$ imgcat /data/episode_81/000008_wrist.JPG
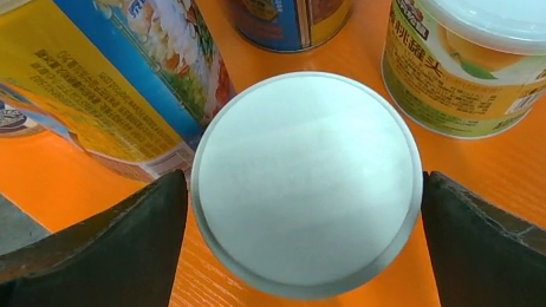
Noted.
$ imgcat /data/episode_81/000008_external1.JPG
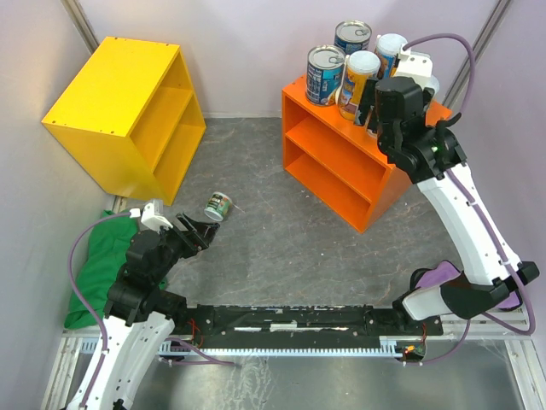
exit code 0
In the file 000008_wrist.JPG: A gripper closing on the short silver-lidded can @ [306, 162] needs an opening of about 65 mm.
